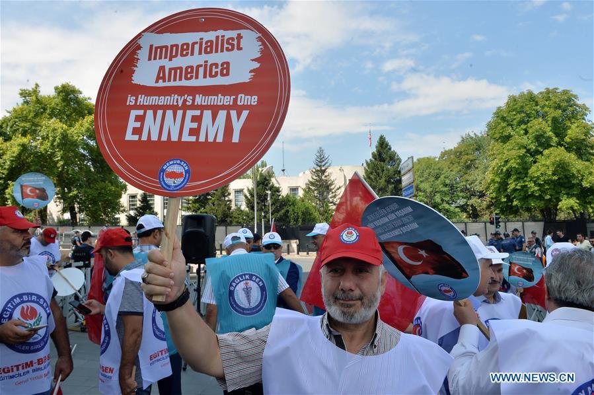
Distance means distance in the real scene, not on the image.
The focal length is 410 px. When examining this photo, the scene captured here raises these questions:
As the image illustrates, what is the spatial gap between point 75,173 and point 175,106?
35.1 meters

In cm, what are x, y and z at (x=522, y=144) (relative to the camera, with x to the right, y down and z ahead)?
(1894, -446, 3478)

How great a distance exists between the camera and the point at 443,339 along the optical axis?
3000mm

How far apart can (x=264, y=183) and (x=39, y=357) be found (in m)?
56.2

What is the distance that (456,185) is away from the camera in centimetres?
5862

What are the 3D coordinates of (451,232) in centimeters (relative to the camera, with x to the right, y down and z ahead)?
(77, 17, 206)

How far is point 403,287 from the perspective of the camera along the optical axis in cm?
345

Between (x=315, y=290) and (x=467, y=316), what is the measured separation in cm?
201

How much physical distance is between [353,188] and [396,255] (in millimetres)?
1458

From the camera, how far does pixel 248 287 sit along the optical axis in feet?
13.4

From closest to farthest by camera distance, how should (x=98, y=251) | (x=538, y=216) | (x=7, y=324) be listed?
1. (x=7, y=324)
2. (x=98, y=251)
3. (x=538, y=216)

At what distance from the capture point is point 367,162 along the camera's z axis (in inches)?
2542

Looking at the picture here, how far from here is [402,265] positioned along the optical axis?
251 centimetres

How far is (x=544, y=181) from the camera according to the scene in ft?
110

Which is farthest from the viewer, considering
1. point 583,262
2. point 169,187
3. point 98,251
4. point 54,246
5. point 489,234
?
point 489,234

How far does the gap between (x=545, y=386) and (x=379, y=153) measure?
64011 millimetres

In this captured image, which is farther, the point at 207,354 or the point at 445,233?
the point at 445,233

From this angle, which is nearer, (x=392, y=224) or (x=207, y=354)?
(x=207, y=354)

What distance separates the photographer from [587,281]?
203cm

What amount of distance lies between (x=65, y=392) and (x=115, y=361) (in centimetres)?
310

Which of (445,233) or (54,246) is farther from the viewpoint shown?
(54,246)

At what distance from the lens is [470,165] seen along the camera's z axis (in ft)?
212

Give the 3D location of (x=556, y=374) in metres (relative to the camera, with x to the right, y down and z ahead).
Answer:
(1.07, 0.73, 1.72)
